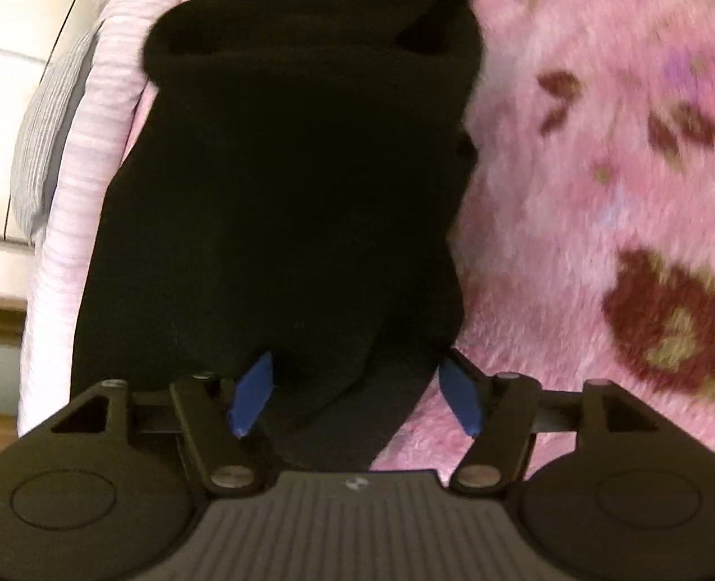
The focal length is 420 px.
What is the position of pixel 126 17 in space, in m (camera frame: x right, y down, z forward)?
(-0.399, -0.457, 0.520)

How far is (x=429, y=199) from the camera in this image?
15.3 cm

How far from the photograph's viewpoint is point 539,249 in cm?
13.4

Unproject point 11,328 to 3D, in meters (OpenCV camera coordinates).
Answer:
(-2.834, 0.379, 2.565)

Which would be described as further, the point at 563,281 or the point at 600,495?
the point at 563,281

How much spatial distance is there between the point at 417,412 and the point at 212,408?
9.3 cm

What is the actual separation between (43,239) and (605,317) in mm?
849

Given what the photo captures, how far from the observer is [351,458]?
16.0 centimetres

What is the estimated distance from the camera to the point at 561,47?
13.0 centimetres

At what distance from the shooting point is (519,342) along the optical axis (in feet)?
0.44

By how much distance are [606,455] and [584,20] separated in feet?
0.51

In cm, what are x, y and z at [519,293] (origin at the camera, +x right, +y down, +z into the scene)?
(5.6, 0.2, 13.8)

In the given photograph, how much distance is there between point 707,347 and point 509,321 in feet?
0.23

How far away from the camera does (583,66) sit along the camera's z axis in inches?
4.86

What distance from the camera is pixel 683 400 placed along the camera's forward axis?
3.64 inches

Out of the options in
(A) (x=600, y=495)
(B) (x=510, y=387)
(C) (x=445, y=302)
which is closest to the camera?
(A) (x=600, y=495)

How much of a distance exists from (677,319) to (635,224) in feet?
0.11

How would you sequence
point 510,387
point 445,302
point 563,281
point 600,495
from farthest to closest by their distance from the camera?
point 445,302 → point 563,281 → point 510,387 → point 600,495

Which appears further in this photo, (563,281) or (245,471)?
(563,281)

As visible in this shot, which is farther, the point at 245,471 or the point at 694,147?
the point at 694,147

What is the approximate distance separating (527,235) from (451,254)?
0.098ft

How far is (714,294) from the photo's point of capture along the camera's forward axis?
0.295 feet

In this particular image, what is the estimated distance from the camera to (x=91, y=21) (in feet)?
4.70
